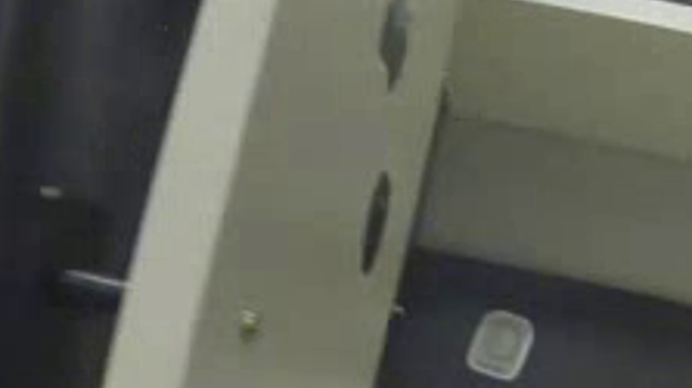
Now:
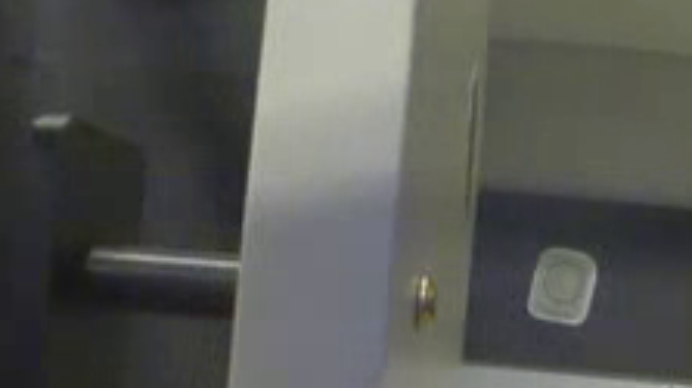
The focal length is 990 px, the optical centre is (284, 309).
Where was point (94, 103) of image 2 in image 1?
[108, 128]
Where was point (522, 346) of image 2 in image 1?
out of view
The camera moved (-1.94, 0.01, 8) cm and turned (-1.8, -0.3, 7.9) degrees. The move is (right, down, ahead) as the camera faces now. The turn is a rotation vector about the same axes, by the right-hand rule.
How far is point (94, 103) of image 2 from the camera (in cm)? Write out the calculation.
Same point in image 1: (108, 128)
Lens distortion: too large to triangulate
Depth: about 70.6 cm
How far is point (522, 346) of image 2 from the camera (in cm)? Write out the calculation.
Same point in image 1: out of view, so can't triangulate
Depth: about 61.0 cm
